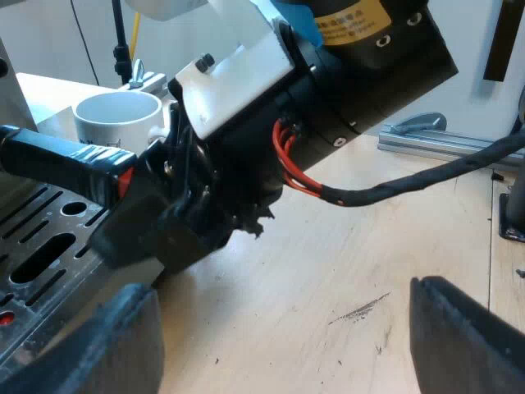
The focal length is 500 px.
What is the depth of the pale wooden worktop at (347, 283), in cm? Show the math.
True size ≈ 27.5 cm
Edges: (158, 288), (488, 280)
Size in pixels = √((488 - 158)² + (288 - 280)²) = 330 px
Distance from the camera = focal length × true size / size in pixels = 500 × 27.5 / 330 = 41.7 cm
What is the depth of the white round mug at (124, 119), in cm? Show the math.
True size ≈ 8.4 cm
Edges: (75, 108), (163, 128)
Size in pixels = √((163 - 75)² + (128 - 108)²) = 90 px
Distance from the camera = focal length × true size / size in pixels = 500 × 8.4 / 90 = 46.7 cm
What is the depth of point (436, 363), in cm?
10.3
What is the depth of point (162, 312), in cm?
38.4
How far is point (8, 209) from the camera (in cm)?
39.8
